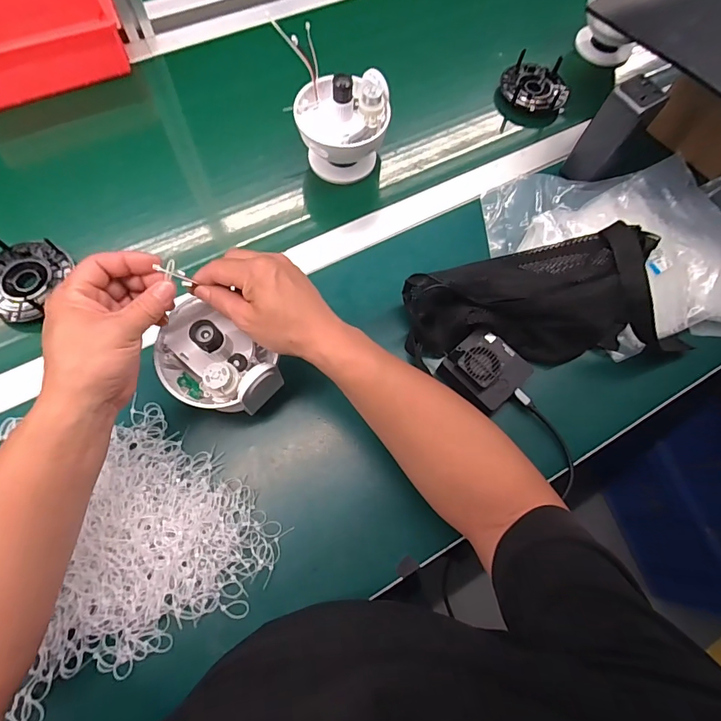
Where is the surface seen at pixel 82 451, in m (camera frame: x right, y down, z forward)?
(-0.209, 0.068, 0.317)

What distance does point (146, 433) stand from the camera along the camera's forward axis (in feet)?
1.434

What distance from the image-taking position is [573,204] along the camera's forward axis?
0.553 meters

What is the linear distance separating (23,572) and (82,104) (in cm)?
66.9

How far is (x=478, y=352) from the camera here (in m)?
0.452

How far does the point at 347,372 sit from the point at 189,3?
0.713 metres

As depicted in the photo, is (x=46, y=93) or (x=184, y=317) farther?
(x=46, y=93)

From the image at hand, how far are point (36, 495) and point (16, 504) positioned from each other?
11mm

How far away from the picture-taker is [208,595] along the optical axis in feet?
1.282

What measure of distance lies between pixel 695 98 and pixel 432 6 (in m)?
0.427

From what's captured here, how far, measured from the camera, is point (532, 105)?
0.614 meters

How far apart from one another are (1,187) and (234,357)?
58.0 cm

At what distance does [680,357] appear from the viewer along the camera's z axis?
1.559 feet

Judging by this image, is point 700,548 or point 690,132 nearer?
point 690,132

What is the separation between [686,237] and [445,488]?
0.450 metres

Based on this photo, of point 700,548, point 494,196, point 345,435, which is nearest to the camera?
point 345,435

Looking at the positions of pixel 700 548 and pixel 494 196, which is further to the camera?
pixel 700 548

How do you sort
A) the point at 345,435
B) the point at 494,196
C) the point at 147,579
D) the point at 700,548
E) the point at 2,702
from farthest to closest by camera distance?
1. the point at 700,548
2. the point at 494,196
3. the point at 345,435
4. the point at 147,579
5. the point at 2,702

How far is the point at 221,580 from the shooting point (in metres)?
0.395

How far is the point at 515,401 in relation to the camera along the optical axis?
0.473 meters

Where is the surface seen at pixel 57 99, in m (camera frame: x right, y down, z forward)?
(-0.441, -0.380, 0.613)

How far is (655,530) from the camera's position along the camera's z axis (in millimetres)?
992

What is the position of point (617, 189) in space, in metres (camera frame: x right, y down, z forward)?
(0.331, -0.220, 0.541)
